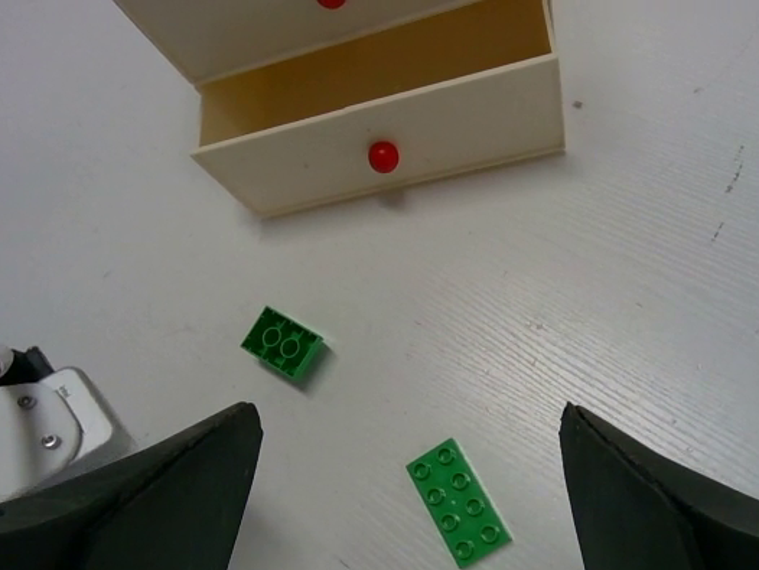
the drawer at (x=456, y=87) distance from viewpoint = 30.6 centimeters.
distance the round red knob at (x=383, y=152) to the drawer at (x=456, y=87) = 6.3 centimeters.
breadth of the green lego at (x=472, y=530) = 3.1 centimeters.
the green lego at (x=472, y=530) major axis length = 6.3 centimeters.
